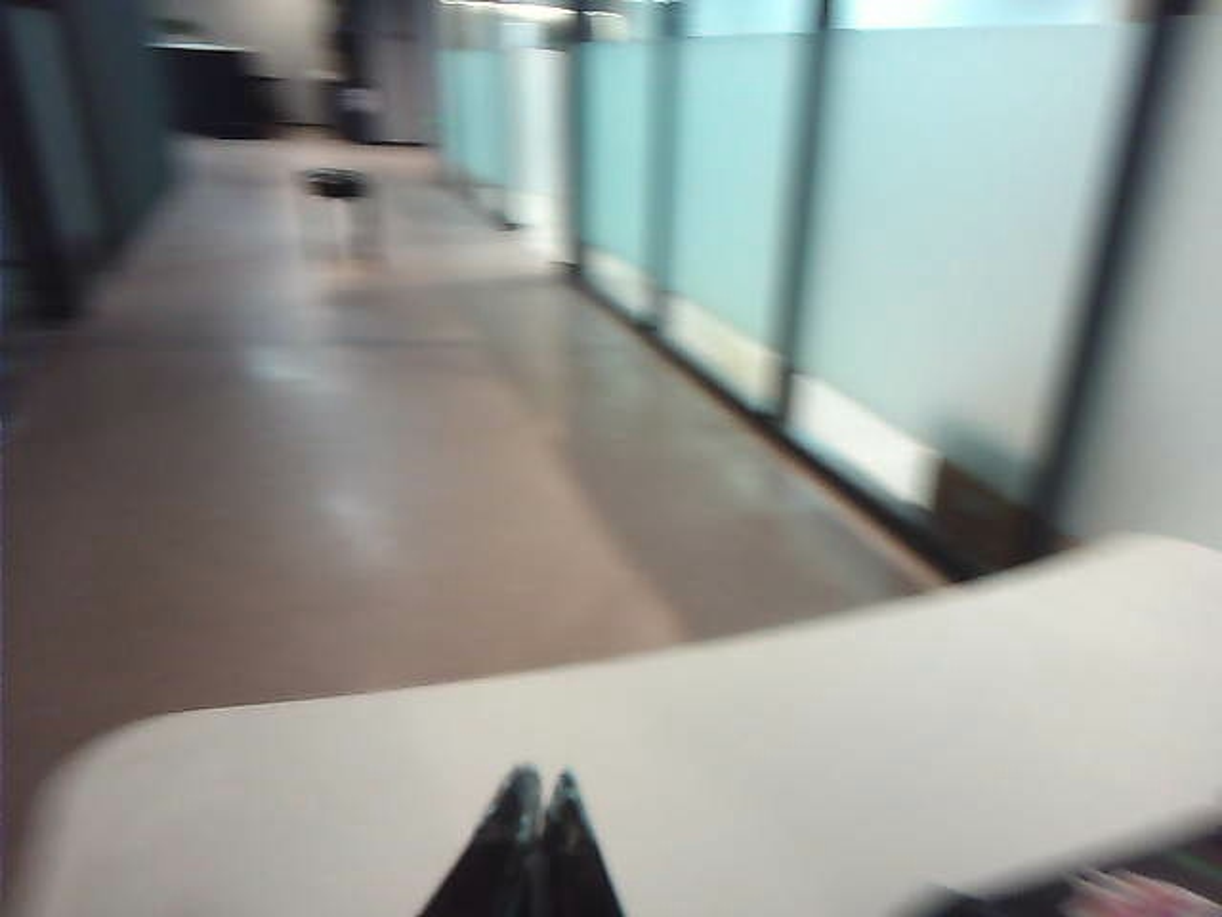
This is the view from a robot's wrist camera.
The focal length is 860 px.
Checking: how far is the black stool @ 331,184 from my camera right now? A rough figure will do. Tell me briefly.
The depth is 3566 millimetres.
